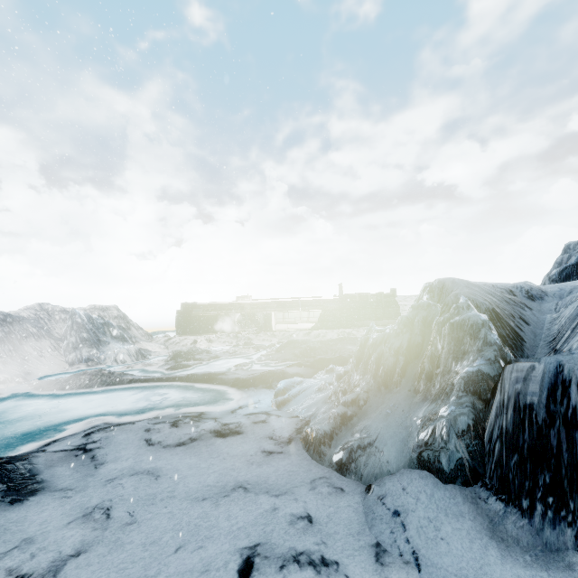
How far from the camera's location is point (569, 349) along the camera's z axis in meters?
5.65

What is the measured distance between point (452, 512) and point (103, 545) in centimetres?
643

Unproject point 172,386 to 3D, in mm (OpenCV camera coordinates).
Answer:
(-7234, 6052, 18016)

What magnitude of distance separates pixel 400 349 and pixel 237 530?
20.9ft

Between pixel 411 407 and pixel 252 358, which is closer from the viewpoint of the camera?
pixel 411 407

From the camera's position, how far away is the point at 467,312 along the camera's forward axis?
25.0 feet

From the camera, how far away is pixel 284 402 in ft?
41.0

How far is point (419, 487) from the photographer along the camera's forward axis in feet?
19.2

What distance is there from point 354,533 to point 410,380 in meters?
4.23

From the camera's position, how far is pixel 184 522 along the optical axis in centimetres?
588

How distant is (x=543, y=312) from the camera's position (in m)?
9.76

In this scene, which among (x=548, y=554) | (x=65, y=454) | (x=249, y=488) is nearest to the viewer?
(x=548, y=554)

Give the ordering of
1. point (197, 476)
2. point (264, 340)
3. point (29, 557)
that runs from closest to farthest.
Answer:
point (29, 557), point (197, 476), point (264, 340)

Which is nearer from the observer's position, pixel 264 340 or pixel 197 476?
pixel 197 476

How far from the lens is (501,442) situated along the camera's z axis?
5.22 metres

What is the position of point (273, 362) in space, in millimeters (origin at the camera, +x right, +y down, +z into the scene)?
(-1303, 6069, 23828)

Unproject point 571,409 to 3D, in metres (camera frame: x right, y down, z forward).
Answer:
(4.22, 1.80, 4.32)

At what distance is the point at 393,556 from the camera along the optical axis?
4.78 m

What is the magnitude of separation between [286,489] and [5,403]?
1864cm

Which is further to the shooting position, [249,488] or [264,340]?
[264,340]

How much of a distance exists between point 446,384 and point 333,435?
11.1 feet

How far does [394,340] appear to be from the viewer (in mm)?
9602

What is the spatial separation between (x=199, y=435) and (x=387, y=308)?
1426 inches
